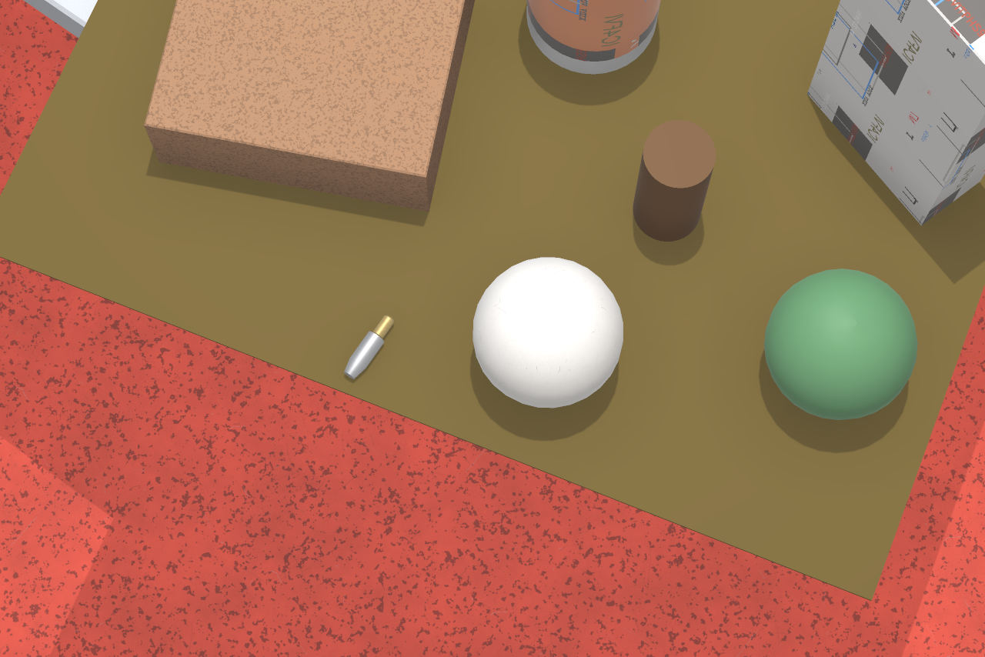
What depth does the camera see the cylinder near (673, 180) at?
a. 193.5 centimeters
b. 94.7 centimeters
b. 94.7 centimeters
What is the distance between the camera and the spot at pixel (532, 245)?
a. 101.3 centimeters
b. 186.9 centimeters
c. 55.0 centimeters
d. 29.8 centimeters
a. 101.3 centimeters
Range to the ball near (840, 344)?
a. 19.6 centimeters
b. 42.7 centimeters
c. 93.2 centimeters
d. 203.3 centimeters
c. 93.2 centimeters
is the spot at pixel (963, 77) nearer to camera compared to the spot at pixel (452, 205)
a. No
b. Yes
b. Yes
